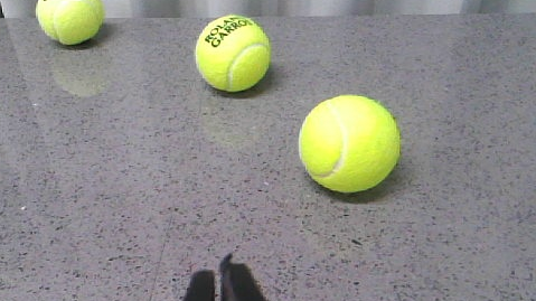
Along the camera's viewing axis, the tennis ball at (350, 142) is 0.349 m out.
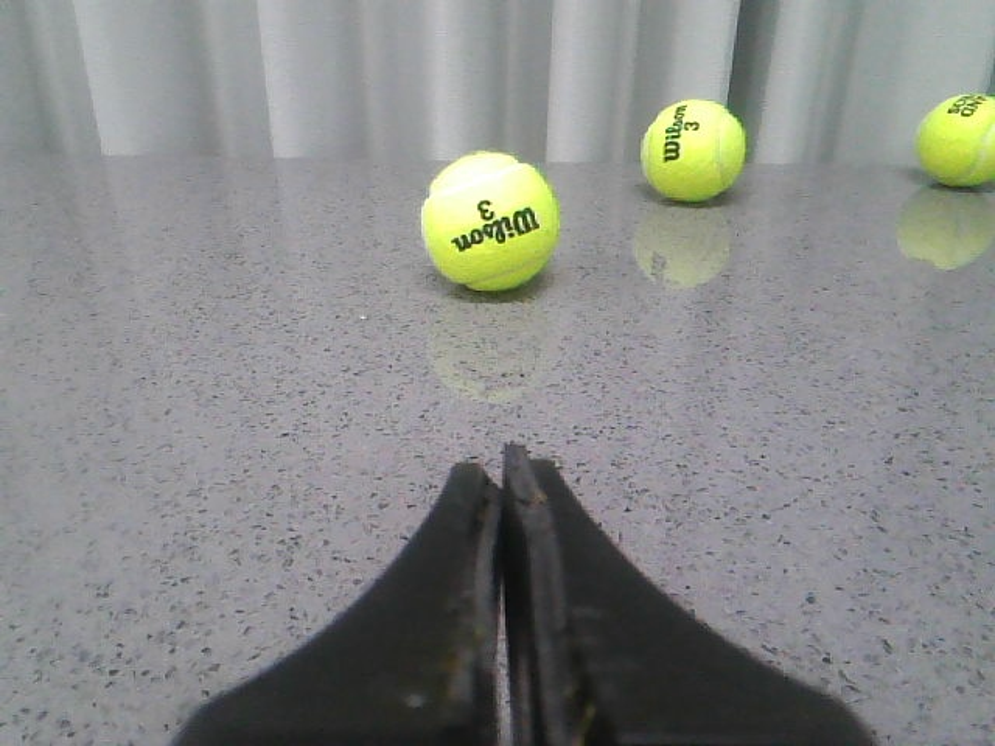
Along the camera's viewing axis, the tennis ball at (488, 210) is 0.351 m out.
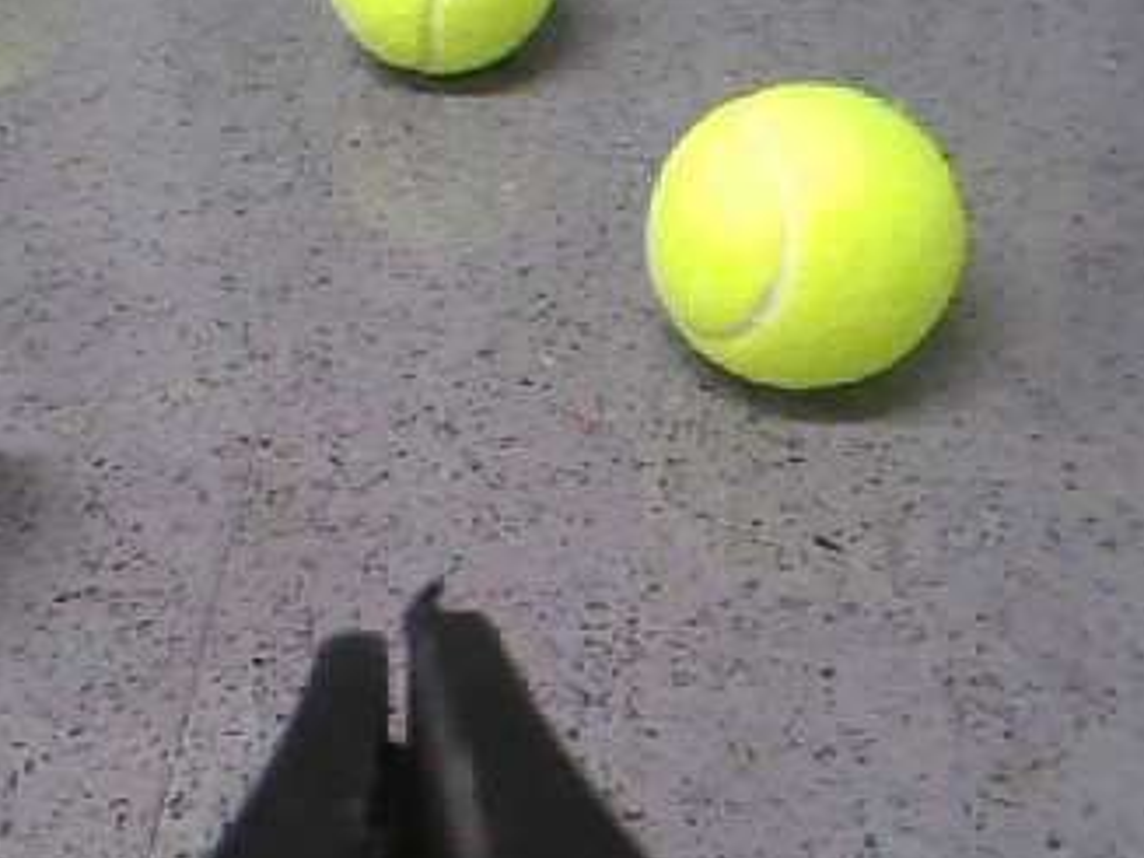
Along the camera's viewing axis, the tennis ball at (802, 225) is 0.349 m out.
